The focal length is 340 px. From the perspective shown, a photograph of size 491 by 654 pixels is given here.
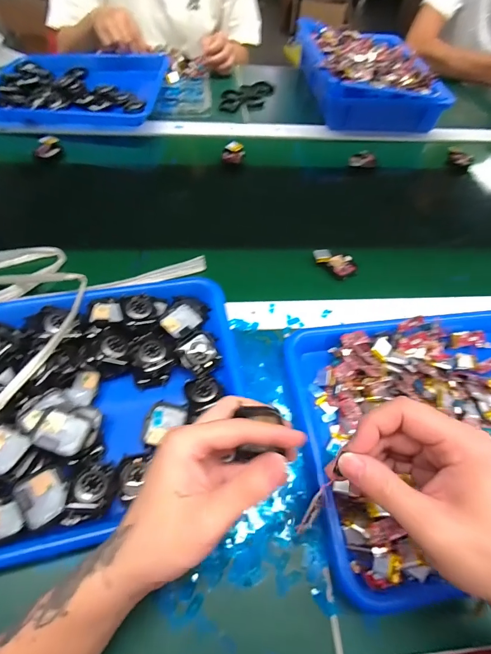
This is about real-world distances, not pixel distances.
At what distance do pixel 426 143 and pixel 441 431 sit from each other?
71.5 centimetres

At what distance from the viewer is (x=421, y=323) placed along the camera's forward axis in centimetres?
38.5

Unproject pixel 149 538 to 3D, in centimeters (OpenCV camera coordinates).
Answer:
(-5.4, 11.9, 19.3)

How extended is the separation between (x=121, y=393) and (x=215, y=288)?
0.15 meters

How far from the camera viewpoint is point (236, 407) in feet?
0.81

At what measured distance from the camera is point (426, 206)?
138.1cm

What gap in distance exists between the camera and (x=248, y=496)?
197 mm

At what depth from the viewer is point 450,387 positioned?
0.36 m

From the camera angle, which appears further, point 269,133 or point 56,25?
point 56,25

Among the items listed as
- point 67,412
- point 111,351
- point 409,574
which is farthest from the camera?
point 111,351

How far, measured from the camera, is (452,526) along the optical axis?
182 millimetres

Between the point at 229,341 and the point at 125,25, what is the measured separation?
69.4 cm

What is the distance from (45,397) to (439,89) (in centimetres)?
82.6

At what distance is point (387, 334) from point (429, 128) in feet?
1.72

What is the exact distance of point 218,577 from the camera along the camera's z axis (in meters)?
0.28

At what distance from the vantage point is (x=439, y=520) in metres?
0.18

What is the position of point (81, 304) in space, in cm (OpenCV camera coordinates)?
(-17.6, -2.4, 37.0)

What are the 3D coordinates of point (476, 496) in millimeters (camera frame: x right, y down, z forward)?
(122, 90, 181)

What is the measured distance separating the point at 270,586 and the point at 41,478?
211mm

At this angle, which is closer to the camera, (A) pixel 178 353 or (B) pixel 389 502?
(B) pixel 389 502

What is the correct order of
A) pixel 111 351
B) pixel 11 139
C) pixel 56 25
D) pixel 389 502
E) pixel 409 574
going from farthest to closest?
1. pixel 56 25
2. pixel 11 139
3. pixel 111 351
4. pixel 409 574
5. pixel 389 502

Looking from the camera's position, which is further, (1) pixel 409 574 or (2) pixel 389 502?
(1) pixel 409 574

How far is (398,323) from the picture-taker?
0.39 meters
